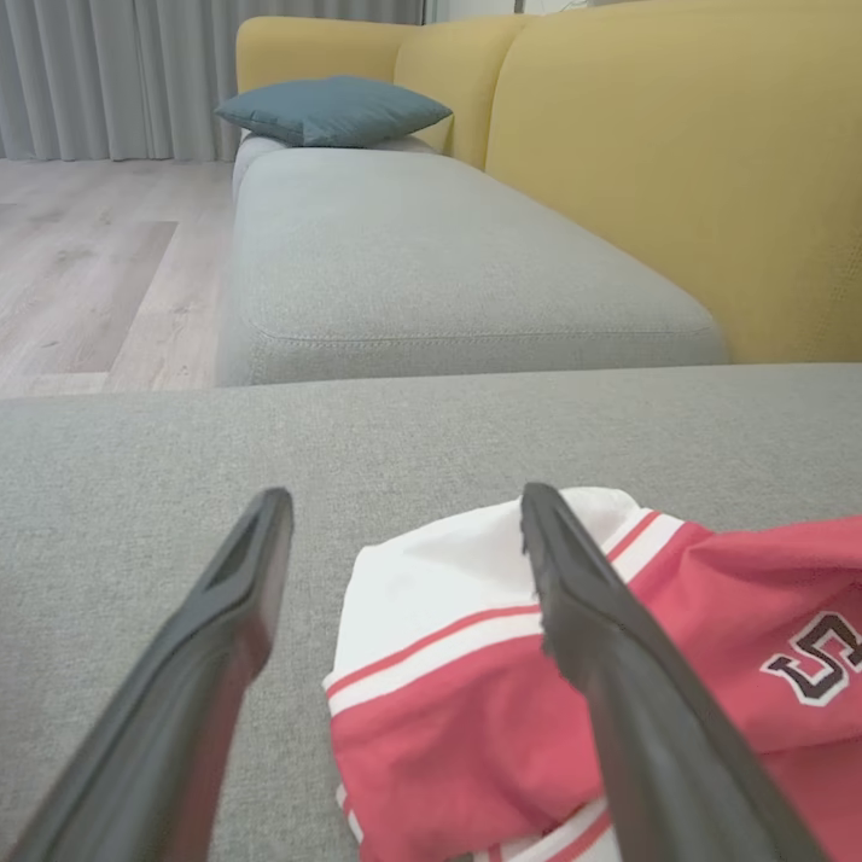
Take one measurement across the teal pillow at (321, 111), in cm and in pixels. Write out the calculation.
Actual size ≈ 66.2 cm
Edge pixels: (215, 111), (450, 111)
Apparent size = 450 - 215 = 235 px
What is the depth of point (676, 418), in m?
0.37
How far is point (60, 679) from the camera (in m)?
0.20
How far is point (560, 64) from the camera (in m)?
1.10
